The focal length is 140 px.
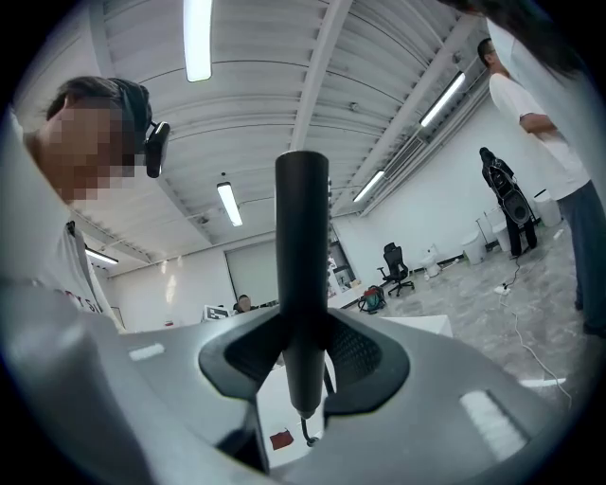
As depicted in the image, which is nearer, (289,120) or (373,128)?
(289,120)

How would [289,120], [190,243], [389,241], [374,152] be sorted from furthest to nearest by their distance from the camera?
[389,241], [190,243], [374,152], [289,120]

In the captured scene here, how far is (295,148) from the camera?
1746mm

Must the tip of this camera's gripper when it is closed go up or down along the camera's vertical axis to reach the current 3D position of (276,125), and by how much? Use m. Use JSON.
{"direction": "up", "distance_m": 1.436}

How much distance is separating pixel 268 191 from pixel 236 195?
60.9 cm

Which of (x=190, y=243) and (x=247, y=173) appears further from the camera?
(x=190, y=243)

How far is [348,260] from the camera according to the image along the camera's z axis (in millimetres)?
4155

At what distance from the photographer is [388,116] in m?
1.74

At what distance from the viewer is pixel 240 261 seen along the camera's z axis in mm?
3550

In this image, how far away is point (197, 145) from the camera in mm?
1247

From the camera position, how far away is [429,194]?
264.6cm

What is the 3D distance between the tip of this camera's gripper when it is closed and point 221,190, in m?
2.07

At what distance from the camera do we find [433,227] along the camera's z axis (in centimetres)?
274.1

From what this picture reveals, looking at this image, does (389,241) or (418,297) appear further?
(389,241)

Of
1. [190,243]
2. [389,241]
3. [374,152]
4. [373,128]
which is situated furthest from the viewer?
[389,241]

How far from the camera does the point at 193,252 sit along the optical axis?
3.13m

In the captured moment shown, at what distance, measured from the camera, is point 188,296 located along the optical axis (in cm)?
275.6

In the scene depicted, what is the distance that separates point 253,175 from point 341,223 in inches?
124.15

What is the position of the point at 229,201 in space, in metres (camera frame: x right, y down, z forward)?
(-1.165, -0.540, 1.949)

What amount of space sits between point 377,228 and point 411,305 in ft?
9.19

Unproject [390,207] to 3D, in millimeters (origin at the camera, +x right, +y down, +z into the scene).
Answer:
(2409, -847, 3730)

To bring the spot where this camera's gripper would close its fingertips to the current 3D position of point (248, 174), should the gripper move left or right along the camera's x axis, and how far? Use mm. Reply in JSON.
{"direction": "left", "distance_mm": 916}

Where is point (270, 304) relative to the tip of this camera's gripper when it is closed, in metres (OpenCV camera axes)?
(-0.937, 1.672, 3.271)

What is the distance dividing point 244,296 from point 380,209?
424.2 cm

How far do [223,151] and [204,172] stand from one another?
0.44 meters

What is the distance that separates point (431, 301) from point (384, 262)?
2.54 metres

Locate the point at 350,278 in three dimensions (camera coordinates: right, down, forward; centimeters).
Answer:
(132.9, 124.5, 414.3)
